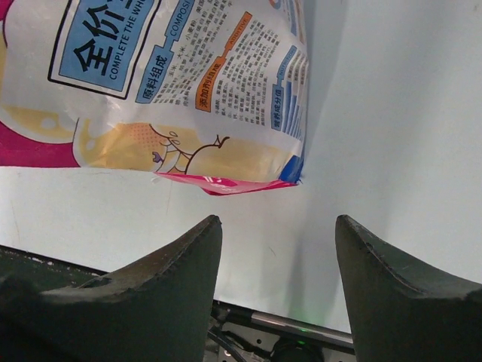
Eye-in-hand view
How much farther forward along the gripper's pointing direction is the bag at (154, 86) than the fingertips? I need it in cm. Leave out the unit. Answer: 6.8
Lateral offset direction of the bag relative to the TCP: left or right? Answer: left
